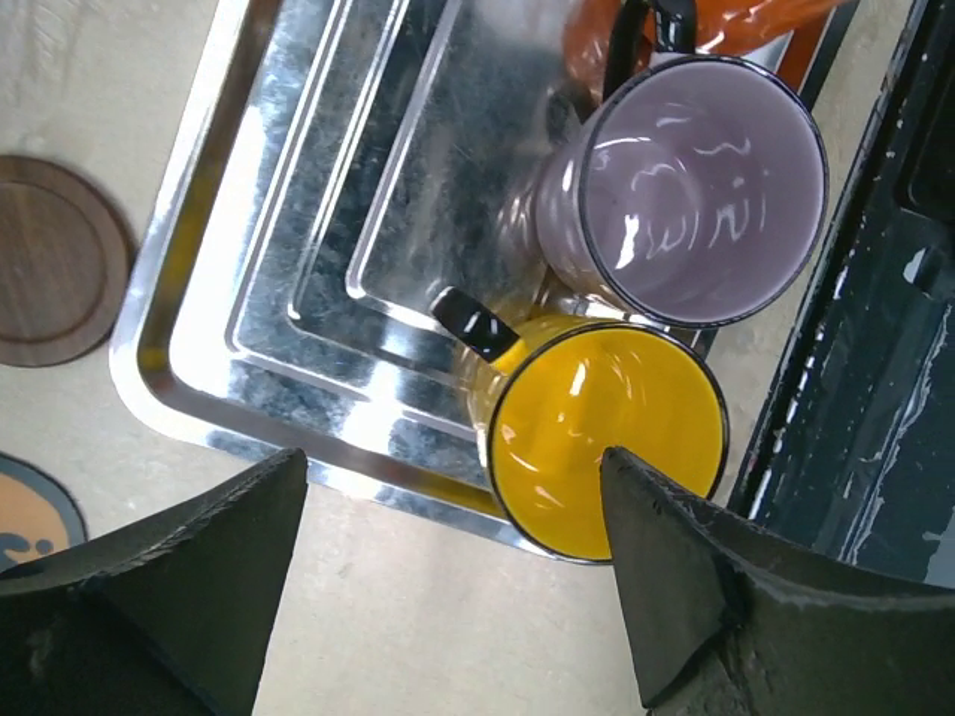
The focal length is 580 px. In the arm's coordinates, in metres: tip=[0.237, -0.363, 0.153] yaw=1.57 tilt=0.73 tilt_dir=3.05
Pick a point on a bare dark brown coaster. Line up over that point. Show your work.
Bare dark brown coaster: at (64, 245)
Going straight down, the gripper lands at: (441, 386)
Error right in the picture ≈ -0.163 m
Error up in the picture ≈ 0.065 m
Picture right, in the arm's axes = (cos(yaw), sin(yaw)) = (cos(1.57), sin(1.57)) = (0.001, 1.000)
Picture up, in the arm's axes = (-sin(yaw), cos(yaw)) = (-1.000, 0.001)
Move = error right × picture right + error up × picture up = -0.163 × (0.001, 1.000) + 0.065 × (-1.000, 0.001) = (-0.065, -0.163) m
Goal = tip + move = (0.237, -0.363) + (-0.065, -0.163) = (0.172, -0.526) m
Distance to move = √((-0.065)² + (-0.163)²) = 0.175 m
Already lined up (within 0.02 m)? 0.175 ≥ 0.02, so no
